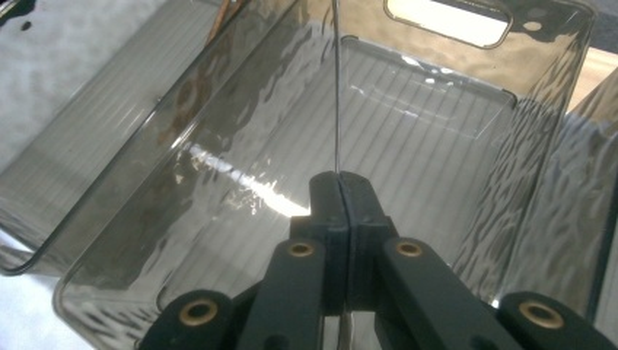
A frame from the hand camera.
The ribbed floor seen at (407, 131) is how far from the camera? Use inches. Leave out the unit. 9.1
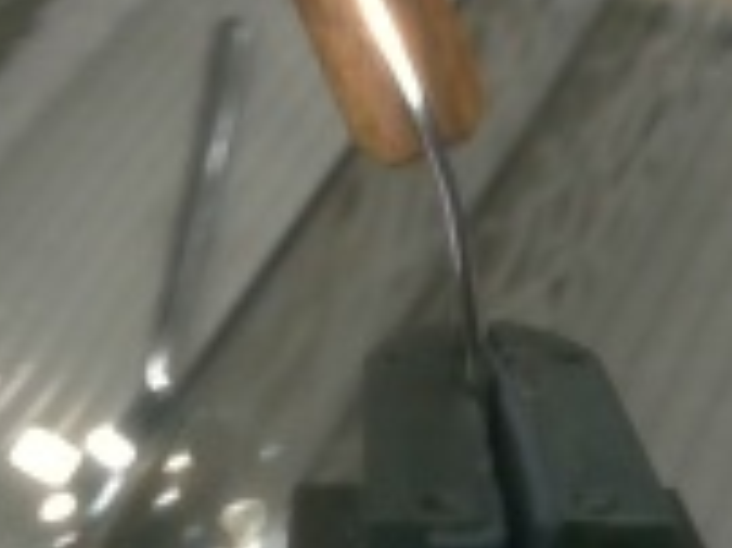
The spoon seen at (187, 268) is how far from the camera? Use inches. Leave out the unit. 12.4
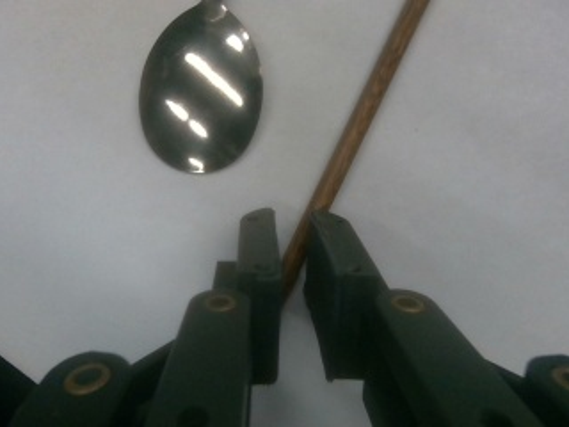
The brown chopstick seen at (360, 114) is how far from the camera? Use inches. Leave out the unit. 4.8
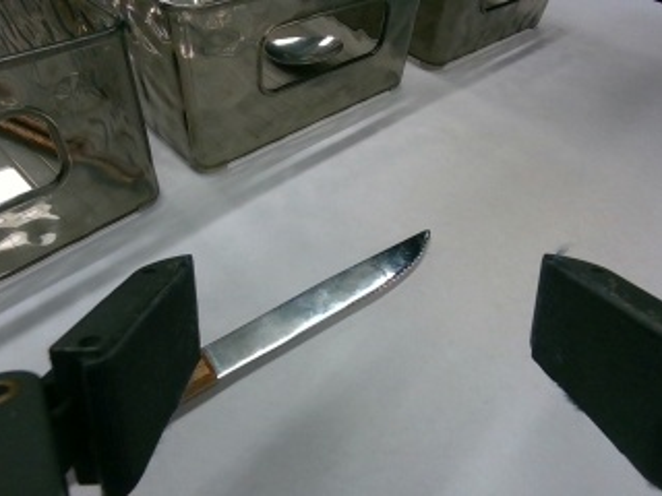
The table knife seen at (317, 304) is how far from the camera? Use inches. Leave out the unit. 6.6
